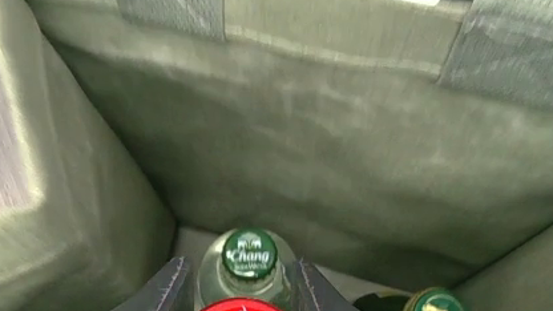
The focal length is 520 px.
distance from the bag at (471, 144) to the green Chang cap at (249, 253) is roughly 11 centimeters
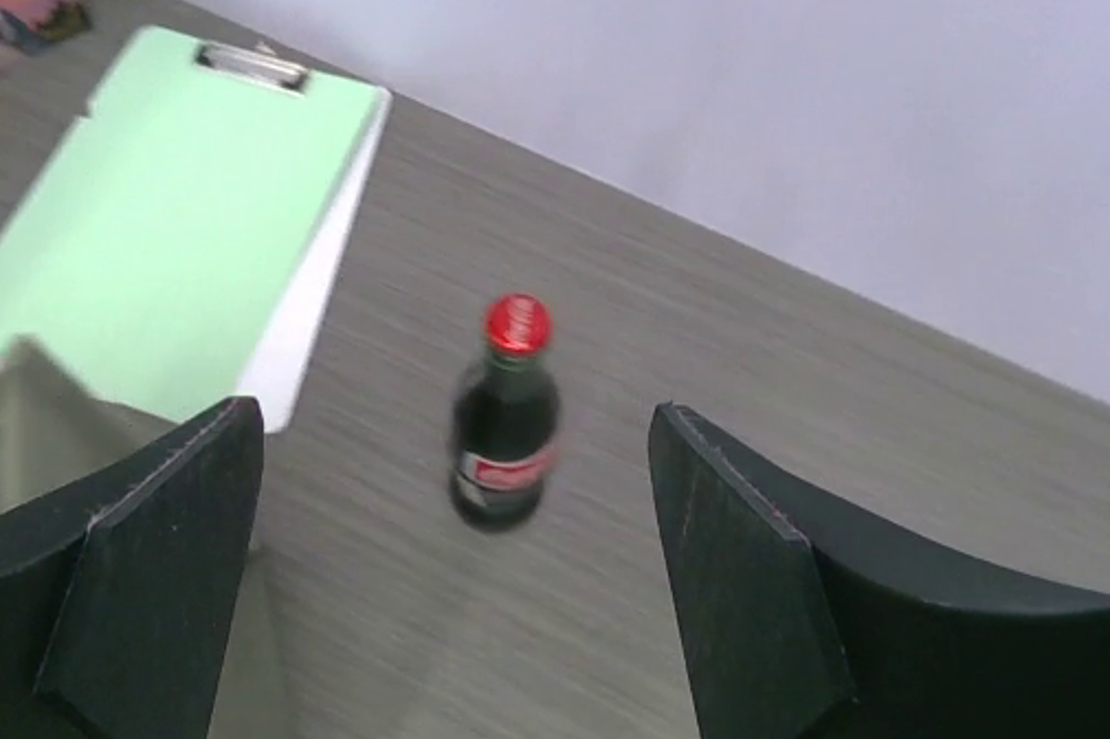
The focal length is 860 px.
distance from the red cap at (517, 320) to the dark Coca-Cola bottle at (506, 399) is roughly 5 centimeters
